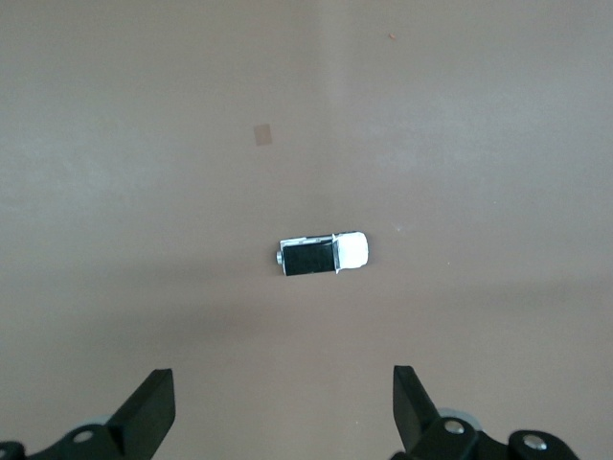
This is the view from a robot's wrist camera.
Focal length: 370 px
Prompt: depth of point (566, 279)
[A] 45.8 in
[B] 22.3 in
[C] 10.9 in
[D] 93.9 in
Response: B

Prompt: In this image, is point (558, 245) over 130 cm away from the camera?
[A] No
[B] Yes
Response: A

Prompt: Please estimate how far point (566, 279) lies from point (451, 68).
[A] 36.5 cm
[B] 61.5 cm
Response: A

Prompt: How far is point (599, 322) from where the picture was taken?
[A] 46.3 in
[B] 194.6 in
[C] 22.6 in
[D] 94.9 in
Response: C

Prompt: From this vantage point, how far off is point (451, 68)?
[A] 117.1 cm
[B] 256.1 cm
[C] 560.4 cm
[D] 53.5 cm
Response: D

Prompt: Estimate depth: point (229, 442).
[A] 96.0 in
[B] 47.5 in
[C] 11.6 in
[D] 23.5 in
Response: D

